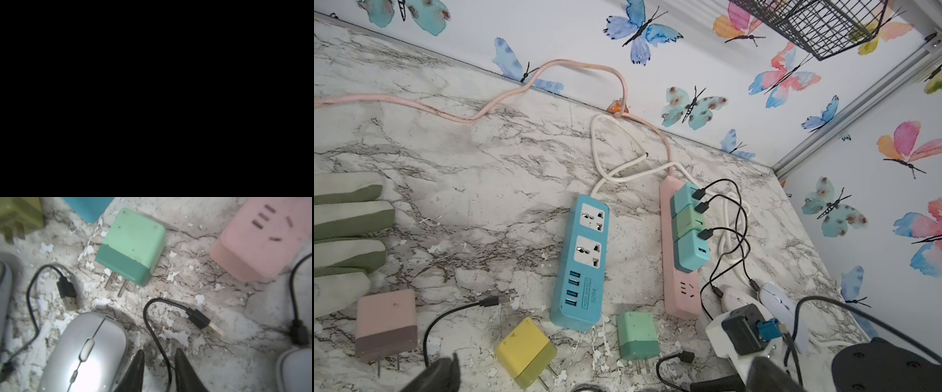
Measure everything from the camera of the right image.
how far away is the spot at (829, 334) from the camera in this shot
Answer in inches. 22.5
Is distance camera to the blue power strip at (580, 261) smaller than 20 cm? no
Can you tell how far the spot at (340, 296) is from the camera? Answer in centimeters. 22.2
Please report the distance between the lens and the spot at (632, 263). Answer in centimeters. 42.4
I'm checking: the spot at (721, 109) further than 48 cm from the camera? yes
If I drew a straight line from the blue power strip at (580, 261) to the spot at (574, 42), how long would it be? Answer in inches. 14.3
